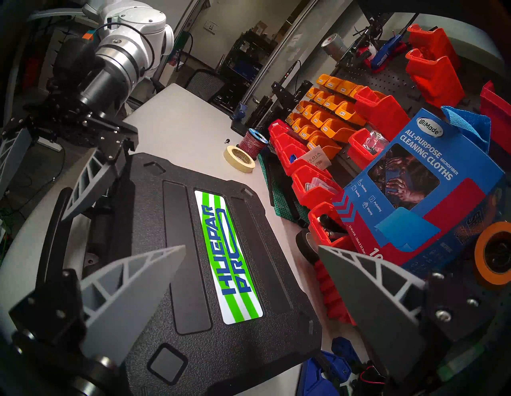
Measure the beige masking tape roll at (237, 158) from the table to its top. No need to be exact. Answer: Its top is 23 mm up.
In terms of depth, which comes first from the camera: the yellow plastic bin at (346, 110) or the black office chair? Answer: It looks like the yellow plastic bin is nearer.
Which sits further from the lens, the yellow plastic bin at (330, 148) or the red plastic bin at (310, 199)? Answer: The yellow plastic bin.
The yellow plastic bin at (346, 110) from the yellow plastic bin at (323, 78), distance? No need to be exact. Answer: About 290 mm apart.
